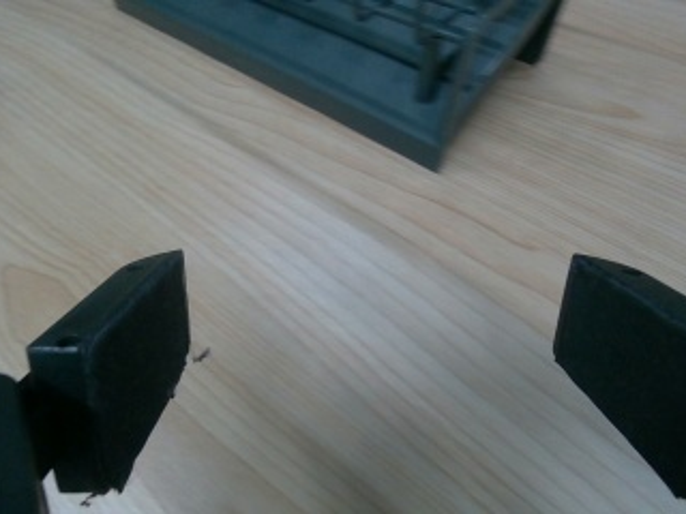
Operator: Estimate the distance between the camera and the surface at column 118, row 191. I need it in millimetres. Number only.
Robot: 190
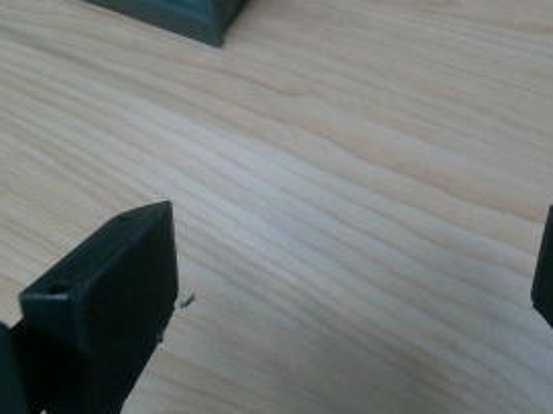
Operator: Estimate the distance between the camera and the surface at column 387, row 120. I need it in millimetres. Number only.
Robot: 176
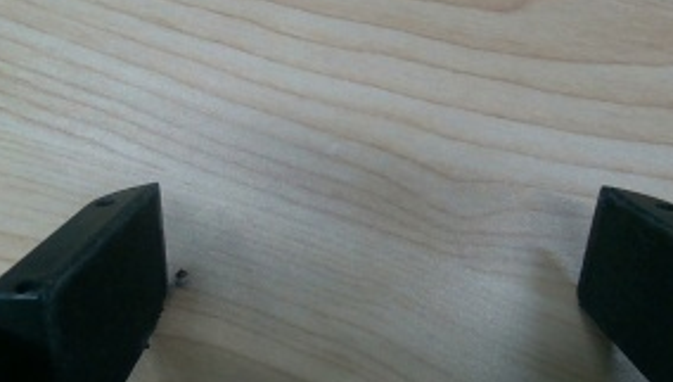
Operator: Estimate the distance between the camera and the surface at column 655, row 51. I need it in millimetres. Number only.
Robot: 133
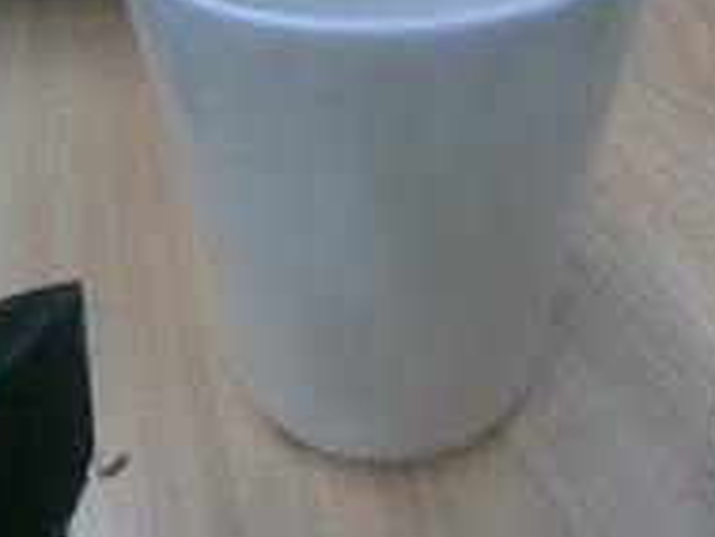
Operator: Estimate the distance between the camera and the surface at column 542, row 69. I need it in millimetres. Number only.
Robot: 95
